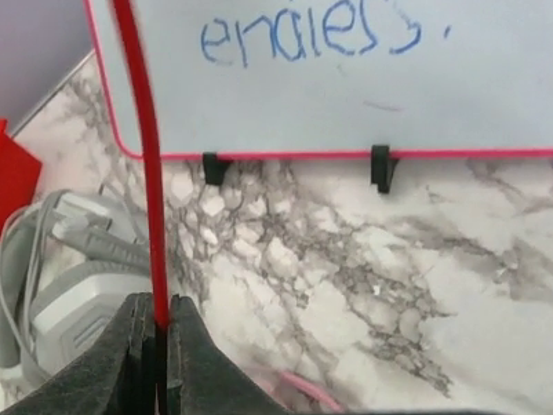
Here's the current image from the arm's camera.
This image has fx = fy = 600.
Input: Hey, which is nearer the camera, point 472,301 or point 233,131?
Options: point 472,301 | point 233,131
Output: point 472,301
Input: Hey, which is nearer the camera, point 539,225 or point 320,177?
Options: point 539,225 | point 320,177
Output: point 539,225
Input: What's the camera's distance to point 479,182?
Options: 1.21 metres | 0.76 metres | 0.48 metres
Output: 0.48 metres
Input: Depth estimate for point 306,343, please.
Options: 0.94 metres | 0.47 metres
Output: 0.47 metres
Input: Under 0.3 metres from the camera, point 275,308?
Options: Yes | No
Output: No
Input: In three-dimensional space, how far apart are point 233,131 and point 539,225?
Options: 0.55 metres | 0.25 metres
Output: 0.25 metres
